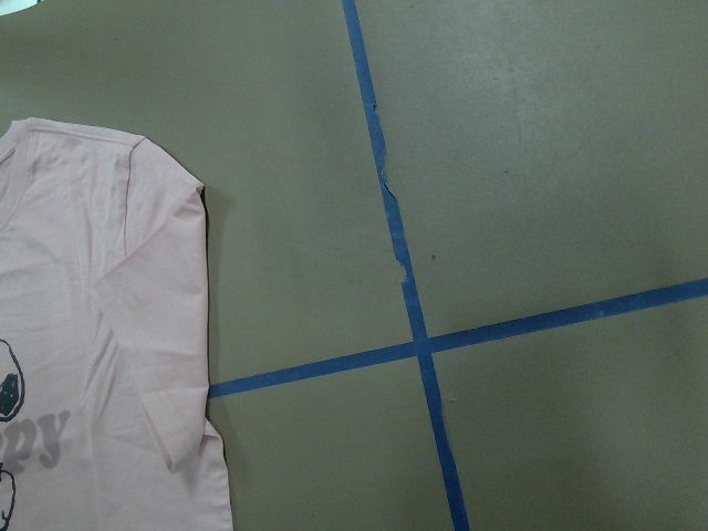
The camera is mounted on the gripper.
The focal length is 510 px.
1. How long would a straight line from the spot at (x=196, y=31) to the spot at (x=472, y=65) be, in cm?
Approx. 24.0cm.
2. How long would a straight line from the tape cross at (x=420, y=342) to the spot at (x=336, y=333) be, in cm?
Approx. 6.0cm.
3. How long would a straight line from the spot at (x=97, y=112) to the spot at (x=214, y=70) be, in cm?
Approx. 12.1cm.
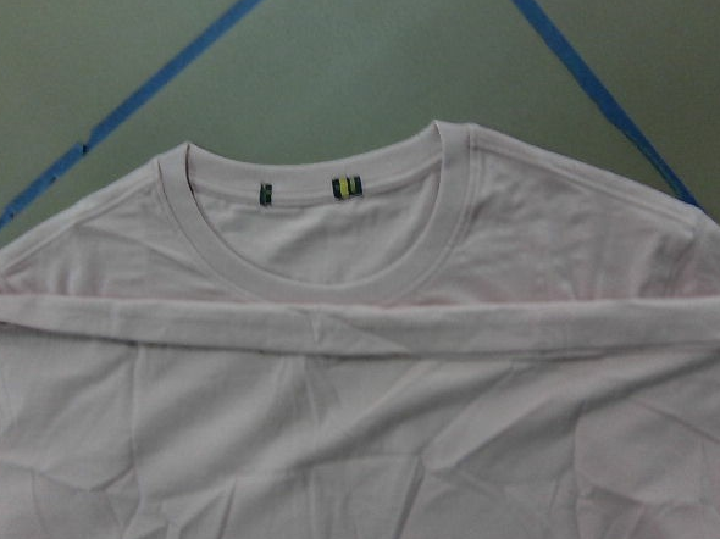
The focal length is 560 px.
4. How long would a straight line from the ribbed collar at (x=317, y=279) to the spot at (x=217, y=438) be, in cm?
Approx. 11.6cm.
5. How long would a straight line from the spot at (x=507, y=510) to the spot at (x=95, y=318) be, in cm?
Approx. 27.7cm.
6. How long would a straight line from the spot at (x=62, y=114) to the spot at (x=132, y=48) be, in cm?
Approx. 6.2cm.
